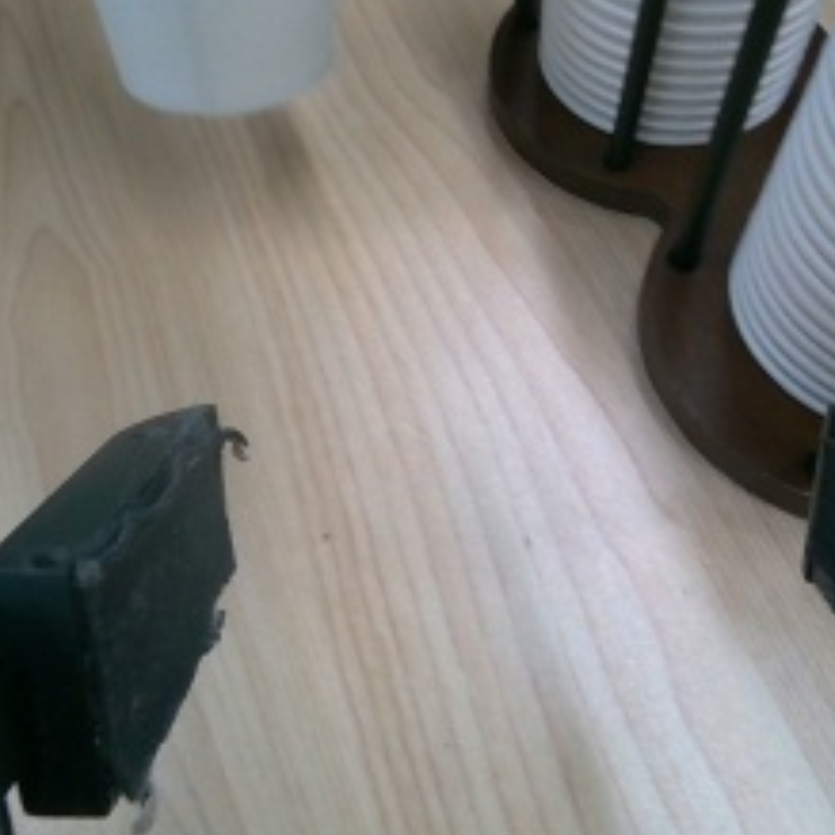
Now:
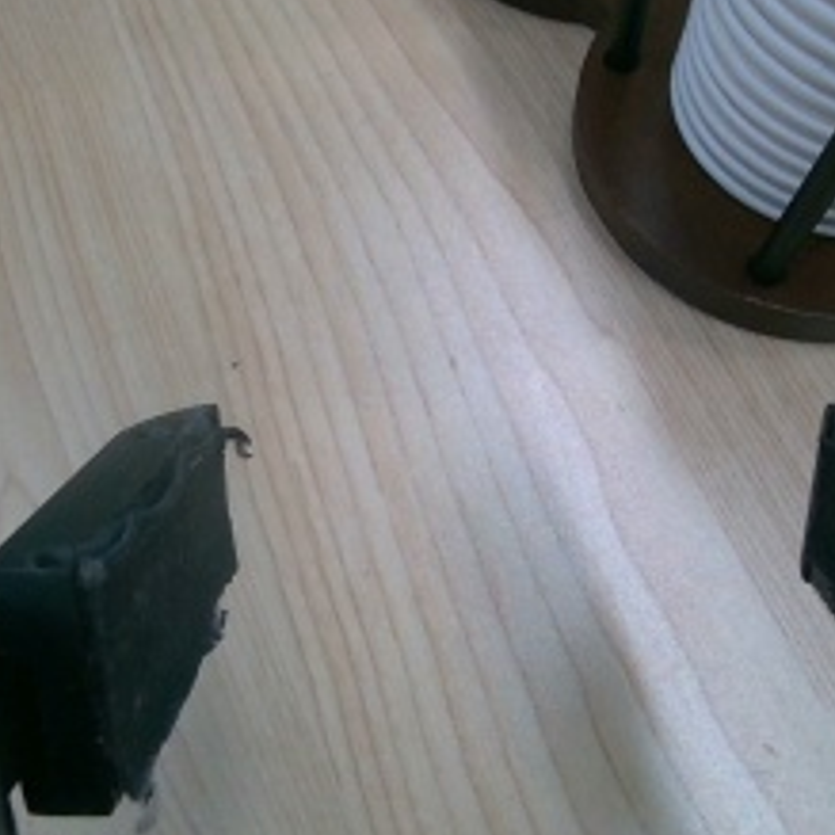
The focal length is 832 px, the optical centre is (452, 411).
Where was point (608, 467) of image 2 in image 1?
[673, 650]
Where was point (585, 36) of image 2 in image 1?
[651, 231]
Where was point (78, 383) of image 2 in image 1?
hidden
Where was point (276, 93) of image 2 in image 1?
[365, 275]
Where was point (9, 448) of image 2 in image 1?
hidden
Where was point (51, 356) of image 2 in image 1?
hidden
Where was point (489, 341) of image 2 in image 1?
[561, 521]
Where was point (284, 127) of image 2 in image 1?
[372, 308]
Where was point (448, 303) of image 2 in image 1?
[522, 483]
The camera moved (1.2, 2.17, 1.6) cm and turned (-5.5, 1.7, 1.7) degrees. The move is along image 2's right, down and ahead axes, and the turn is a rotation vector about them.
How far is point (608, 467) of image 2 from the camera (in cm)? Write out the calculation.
In image 1: (673, 650)
Lens distortion: small
Without the rotation = (673, 650) rotated by (5.5, -1.7, -1.7) degrees = (648, 558)
Disparity in y = 558 - 467 = 91 px
Pixels from centre = 558 - 411 = 147 px
Depth = (focal length * move down - pixels from centre * move ahead) / disparity = (832 * 2.17 - 147 * 1.6) / 91 = (1805.44 - 235.2) / 91 = 1570.24 / 91 = 17.3 cm
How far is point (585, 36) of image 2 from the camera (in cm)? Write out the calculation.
In image 1: (651, 231)
Lens distortion: small
Without the rotation = (651, 231) rotated by (5.5, -1.7, -1.7) degrees = (623, 141)
Disparity in y = 141 - 36 = 105 px
Pixels from centre = 141 - 411 = -270 px
Depth = (focal length * move down - pixels from centre * move ahead) / disparity = (832 * 2.17 - (-270) * 1.6) / 105 = (1805.44 - (-432)) / 105 = 2237.44 / 105 = 21.3 cm
